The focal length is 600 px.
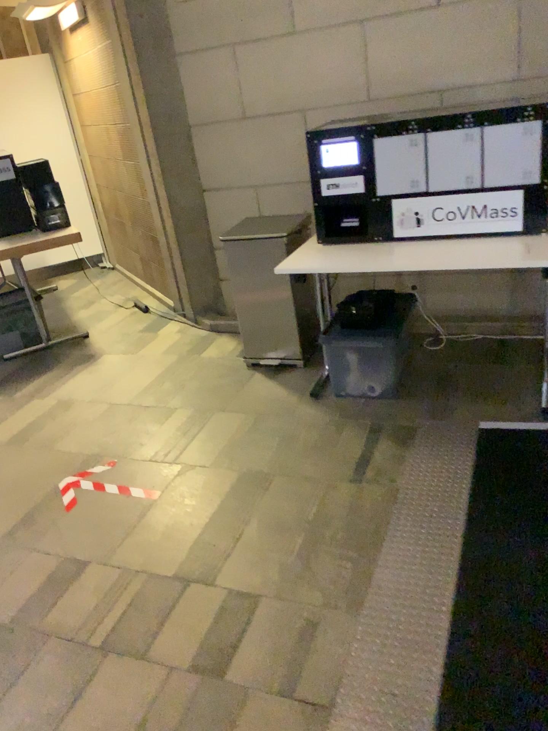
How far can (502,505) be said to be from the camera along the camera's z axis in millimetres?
2078

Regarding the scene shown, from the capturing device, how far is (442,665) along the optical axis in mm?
1584

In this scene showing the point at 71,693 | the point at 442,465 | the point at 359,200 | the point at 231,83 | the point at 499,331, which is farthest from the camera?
the point at 231,83

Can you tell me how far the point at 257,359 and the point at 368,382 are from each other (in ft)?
2.61

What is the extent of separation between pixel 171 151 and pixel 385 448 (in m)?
2.43

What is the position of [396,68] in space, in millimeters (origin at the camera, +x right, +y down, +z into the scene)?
(663, -1543, 3225)

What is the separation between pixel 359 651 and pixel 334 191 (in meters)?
1.91

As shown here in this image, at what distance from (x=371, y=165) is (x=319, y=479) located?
139 centimetres

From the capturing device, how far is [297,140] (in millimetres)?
3592

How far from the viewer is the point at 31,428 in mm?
3176

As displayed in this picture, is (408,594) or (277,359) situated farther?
(277,359)

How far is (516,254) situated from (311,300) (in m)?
1.43

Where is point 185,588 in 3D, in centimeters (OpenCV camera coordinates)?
(-29, 76, 200)

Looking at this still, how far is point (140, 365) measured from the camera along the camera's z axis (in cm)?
372

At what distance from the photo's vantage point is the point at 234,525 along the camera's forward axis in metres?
2.25

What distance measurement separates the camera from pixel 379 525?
2.13 meters

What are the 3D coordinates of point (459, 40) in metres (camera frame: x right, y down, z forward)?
(0.95, -1.61, 3.07)

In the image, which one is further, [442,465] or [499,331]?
[499,331]

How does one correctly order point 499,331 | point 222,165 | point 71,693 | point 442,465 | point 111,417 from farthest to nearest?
point 222,165 → point 499,331 → point 111,417 → point 442,465 → point 71,693

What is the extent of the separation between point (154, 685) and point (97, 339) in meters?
2.90

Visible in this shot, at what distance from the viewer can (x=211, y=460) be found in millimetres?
2666

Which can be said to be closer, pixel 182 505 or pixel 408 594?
pixel 408 594

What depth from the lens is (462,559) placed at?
190 centimetres
